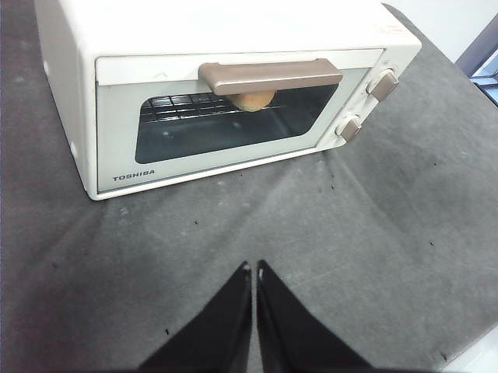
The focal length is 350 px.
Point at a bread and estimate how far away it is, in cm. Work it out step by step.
Location: (255, 100)
Edge pixels: (233, 104), (271, 99)
Size in the image = sqrt((271 - 233)^2 + (104 - 99)^2) = 38 px
Actual size: about 4.2 cm
Distance from the camera = focal length * actual size / size in the image = 350 * 4.2 / 38 = 38.7 cm
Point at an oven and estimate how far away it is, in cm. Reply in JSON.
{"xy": [117, 132], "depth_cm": 29.6}
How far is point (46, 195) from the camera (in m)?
0.372
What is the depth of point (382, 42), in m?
0.368
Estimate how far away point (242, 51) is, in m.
0.282
